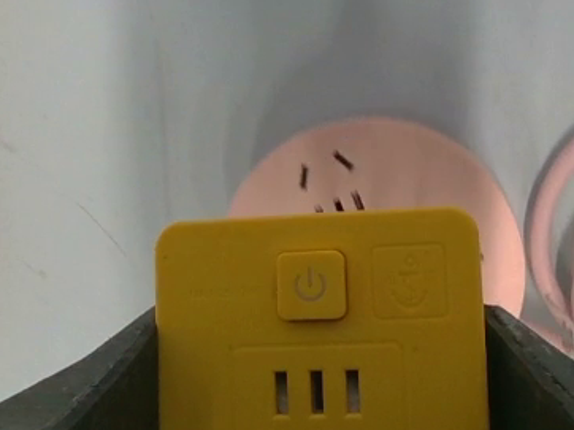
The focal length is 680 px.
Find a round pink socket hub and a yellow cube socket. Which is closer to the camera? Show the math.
Round pink socket hub: at (370, 162), depth ≈ 21.4 cm
Yellow cube socket: at (324, 421), depth ≈ 11.5 cm
Compare the depths: 11.5 < 21.4
Closer to the camera: yellow cube socket
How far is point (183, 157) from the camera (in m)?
0.253
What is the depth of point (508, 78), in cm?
23.0
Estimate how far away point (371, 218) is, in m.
0.119
